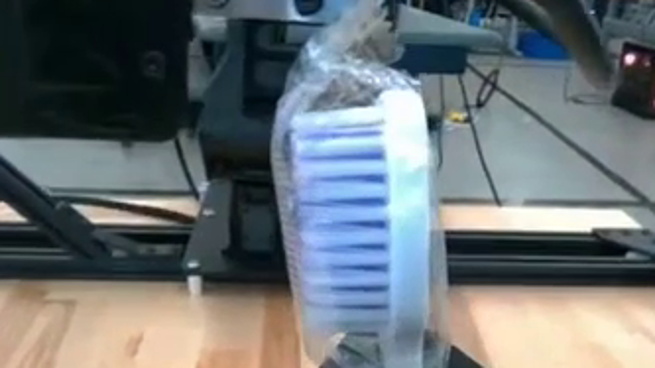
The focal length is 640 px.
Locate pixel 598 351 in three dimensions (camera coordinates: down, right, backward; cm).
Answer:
(12.4, 20.2, -46.3)

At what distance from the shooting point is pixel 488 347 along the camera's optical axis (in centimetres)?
46.3

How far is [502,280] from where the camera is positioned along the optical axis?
55.2 cm

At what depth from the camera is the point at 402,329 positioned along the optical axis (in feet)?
0.273

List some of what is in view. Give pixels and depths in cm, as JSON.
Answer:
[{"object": "toothbrush", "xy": [362, 201], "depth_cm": 8.3}]

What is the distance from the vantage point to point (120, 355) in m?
0.438

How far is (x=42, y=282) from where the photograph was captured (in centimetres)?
52.5

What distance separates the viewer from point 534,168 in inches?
138.26

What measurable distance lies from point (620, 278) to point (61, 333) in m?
0.465

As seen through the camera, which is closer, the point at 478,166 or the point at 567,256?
the point at 567,256

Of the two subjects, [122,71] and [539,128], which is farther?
[539,128]

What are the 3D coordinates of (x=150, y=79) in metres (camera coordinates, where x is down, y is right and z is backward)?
(-0.021, -0.036, -0.131)

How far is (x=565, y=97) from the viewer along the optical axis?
5.095m

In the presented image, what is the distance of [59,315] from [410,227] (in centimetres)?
46.1

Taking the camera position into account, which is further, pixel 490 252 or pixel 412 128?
pixel 490 252

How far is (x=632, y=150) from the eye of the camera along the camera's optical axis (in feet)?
12.815

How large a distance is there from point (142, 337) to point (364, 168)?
1.362 feet

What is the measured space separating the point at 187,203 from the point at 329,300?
616 millimetres
